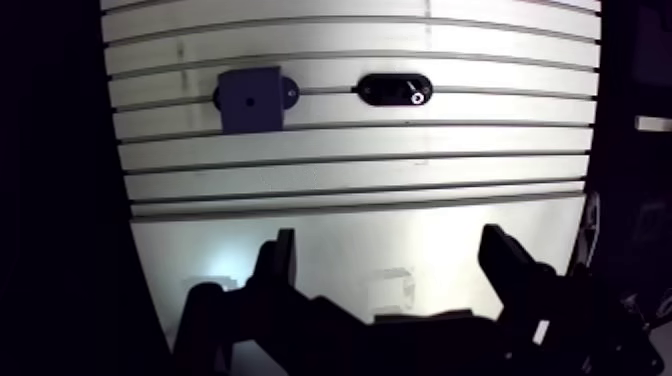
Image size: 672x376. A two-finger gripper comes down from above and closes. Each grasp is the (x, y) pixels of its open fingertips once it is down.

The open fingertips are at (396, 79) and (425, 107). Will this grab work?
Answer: Yes

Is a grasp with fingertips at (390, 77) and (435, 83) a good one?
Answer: No

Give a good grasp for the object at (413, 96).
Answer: [[399, 82], [418, 107]]

